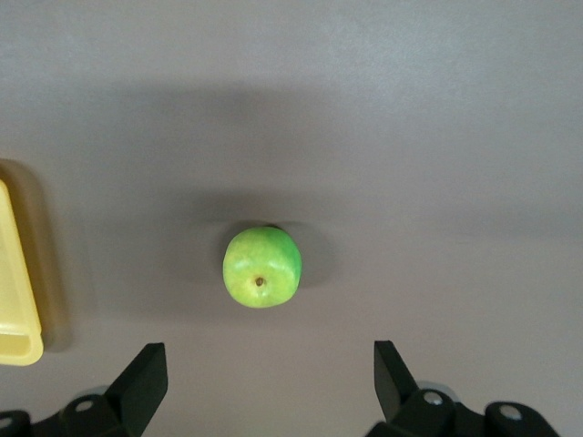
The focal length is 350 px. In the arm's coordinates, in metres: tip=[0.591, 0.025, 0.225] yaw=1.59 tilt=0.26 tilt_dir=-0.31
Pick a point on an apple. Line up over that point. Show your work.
Apple: at (261, 266)
Going straight down, the gripper lands at: (298, 201)
Offset right in the picture ≈ -0.031 m
Offset up in the picture ≈ -0.042 m
Picture right, in the arm's axes = (cos(yaw), sin(yaw)) = (cos(1.59), sin(1.59)) = (-0.019, 1.000)
Picture up, in the arm's axes = (-sin(yaw), cos(yaw)) = (-1.000, -0.019)
Move = offset right × picture right + offset up × picture up = -0.031 × (-0.019, 1.000) + (-0.042) × (-1.000, -0.019) = (0.043, -0.030) m
Target = tip + move = (0.591, 0.025) + (0.043, -0.030) = (0.634, -0.005) m
Length of the move = √(0.043² + (-0.030)²) = 0.052 m
Lined up before the move (within 0.02 m)? 0.052 ≥ 0.02, so no
